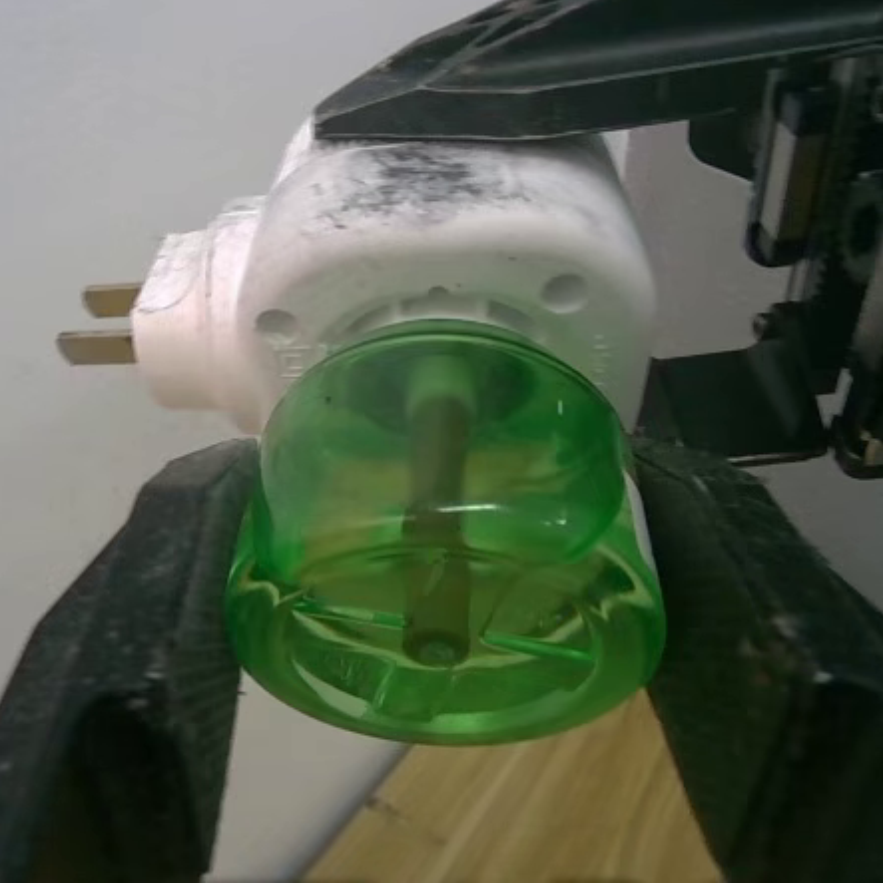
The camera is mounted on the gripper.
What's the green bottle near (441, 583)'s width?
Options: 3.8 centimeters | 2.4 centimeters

3.8 centimeters

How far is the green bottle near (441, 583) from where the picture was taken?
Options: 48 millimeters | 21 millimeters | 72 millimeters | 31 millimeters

72 millimeters

